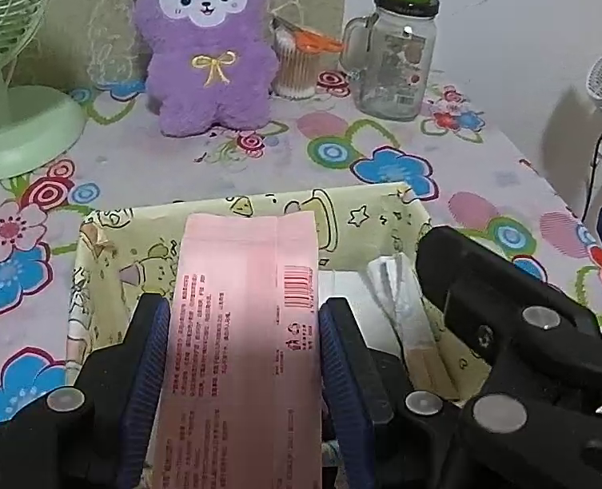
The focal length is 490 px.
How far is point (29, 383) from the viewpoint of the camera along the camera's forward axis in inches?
10.69

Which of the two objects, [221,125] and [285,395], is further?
[221,125]

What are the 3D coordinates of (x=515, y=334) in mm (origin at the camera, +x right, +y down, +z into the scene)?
(36, 16, 76)

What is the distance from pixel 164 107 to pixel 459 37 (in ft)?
1.440

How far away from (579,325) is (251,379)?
7.3 cm

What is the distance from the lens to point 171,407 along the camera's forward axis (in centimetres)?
10.8

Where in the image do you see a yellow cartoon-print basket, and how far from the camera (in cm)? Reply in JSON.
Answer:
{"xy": [106, 262], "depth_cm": 25.6}

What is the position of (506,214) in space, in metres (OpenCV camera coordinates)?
(0.196, -0.024, 0.439)

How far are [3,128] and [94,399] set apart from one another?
0.465 metres

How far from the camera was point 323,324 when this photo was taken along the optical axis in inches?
4.68

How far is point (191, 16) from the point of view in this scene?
0.434 m

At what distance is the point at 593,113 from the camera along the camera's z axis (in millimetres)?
826

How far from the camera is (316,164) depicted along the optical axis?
0.469 metres

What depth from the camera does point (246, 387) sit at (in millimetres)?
112

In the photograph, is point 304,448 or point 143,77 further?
point 143,77

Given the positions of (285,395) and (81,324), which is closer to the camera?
(285,395)

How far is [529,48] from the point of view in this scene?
0.686m

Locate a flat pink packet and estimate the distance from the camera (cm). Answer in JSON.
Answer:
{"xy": [242, 366], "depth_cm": 11.5}

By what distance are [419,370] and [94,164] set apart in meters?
0.354
